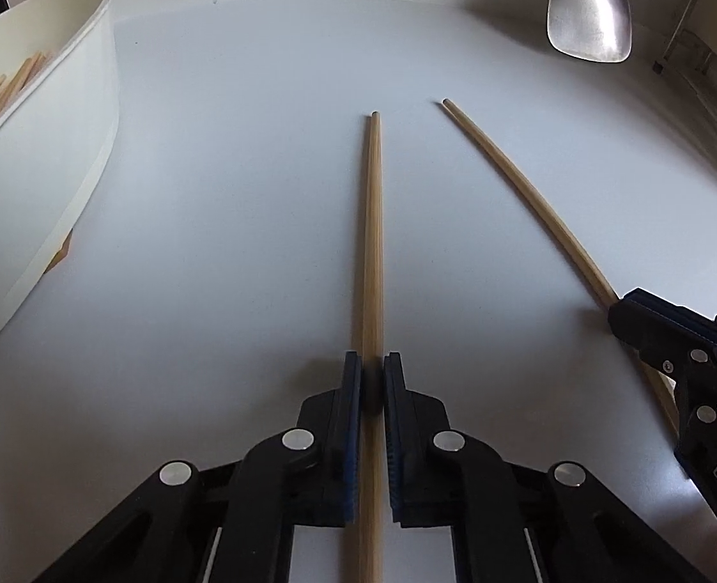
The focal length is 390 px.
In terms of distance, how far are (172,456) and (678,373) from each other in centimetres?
18.1

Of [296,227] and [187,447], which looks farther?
[296,227]

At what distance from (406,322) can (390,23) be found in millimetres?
252

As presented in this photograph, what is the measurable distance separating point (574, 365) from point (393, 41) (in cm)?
24.4

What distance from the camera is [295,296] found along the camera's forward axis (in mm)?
145

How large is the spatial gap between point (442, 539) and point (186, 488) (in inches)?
3.31

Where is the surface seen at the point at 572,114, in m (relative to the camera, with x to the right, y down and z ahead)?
(0.145, -0.118, 0.218)

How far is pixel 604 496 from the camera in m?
0.06

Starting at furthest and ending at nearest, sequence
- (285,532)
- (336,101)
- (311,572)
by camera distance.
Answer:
1. (336,101)
2. (311,572)
3. (285,532)

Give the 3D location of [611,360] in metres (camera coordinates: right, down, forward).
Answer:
(0.105, 0.031, 0.137)

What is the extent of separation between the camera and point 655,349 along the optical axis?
0.12m

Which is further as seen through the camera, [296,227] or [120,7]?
[120,7]

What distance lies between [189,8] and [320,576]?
42.0 centimetres

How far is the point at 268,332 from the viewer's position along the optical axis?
13.7cm

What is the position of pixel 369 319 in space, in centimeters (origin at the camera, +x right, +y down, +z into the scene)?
(0.4, 1.0, 13.9)

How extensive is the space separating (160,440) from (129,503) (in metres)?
0.07

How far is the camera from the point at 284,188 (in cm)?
16.9

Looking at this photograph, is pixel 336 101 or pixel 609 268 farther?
pixel 336 101

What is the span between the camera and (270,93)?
0.669 ft

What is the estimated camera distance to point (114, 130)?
0.17m

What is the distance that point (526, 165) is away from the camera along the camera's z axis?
0.615 ft

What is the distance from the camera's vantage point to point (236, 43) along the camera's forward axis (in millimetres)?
235

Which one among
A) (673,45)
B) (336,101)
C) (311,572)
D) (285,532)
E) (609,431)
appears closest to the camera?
(285,532)
